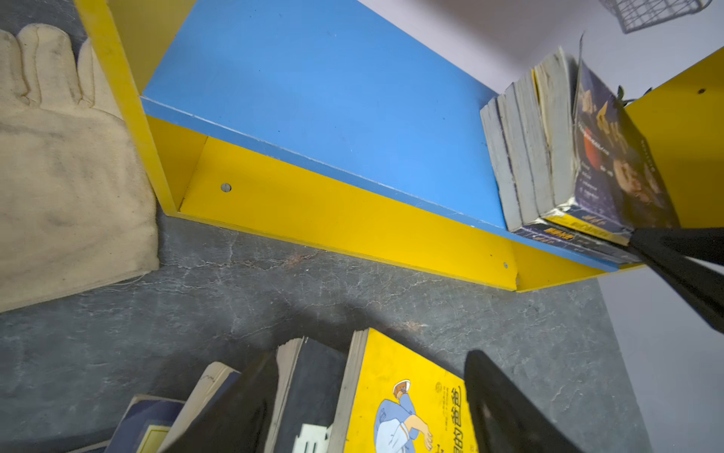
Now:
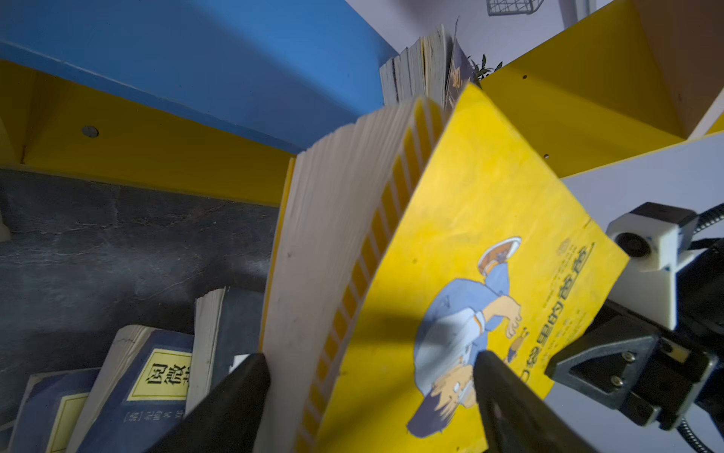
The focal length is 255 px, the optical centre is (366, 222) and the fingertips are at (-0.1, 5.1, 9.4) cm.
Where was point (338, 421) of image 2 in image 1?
out of view
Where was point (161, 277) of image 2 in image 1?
[254, 319]
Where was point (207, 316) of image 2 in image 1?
[283, 368]
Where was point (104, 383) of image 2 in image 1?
[183, 420]
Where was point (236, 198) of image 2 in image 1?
[329, 247]
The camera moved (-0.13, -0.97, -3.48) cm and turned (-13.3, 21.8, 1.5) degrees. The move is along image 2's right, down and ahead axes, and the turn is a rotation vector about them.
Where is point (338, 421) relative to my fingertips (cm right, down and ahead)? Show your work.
Same point in image 1: out of view, so can't triangulate
Depth by eye: about 7.7 cm
Right of the camera: about -0.8 cm
Down from the camera: about 5.6 cm
From the fingertips = (right, down, depth) - fingertips = (-0.8, 5.6, 7.7) - (-0.1, 5.1, 9.4) = (-0.7, 0.5, -1.7) cm
If I closed now, would that point be between the fingertips? yes
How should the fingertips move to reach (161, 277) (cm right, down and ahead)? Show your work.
Same point in image 1: (254, 319)
Lens distortion: small
Without the rotation = (254, 319) rotated by (13.3, -21.8, -1.5) degrees = (124, 278)
Parallax in x = 124 - 161 = -37 px
Pixels from centre = 124 - 366 = -242 px
Depth = (focal length * move right - pixels from centre * move ahead) / parallax = (255 * (-0.13) - (-242) * (-3.48)) / (-37) = (-33.15 - 842.16) / (-37) = -875.31 / (-37) = 23.7 cm
Right of the camera: about -19.2 cm
Down from the camera: about 4.8 cm
From the fingertips = (right, down, depth) - fingertips = (-19.2, 4.8, 23.7) - (-0.1, 5.1, 9.4) = (-19.1, -0.3, 14.3) cm
If I closed now, would that point be between the fingertips? no
